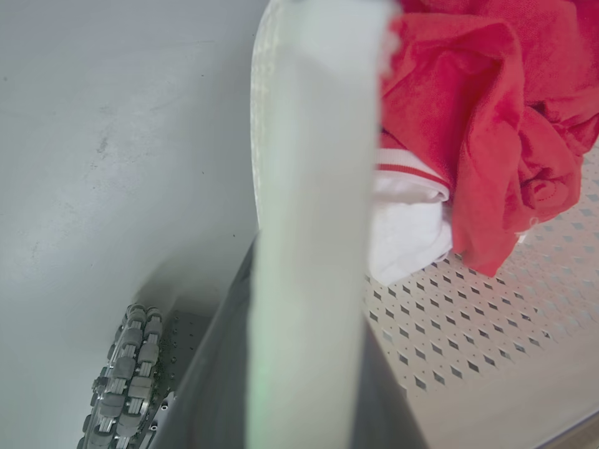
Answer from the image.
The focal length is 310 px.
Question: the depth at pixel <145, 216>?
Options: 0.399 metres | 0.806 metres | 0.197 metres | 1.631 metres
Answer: 0.399 metres

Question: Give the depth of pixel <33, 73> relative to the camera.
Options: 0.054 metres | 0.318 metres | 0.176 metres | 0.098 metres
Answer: 0.318 metres

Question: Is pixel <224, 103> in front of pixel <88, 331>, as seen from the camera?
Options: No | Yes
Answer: Yes

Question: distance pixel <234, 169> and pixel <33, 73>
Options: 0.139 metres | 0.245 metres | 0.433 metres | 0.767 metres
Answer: 0.245 metres

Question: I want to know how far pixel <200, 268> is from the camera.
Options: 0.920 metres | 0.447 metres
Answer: 0.447 metres

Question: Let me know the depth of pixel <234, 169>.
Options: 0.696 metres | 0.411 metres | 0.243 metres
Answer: 0.411 metres

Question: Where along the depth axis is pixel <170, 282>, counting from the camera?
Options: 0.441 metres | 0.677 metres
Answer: 0.441 metres

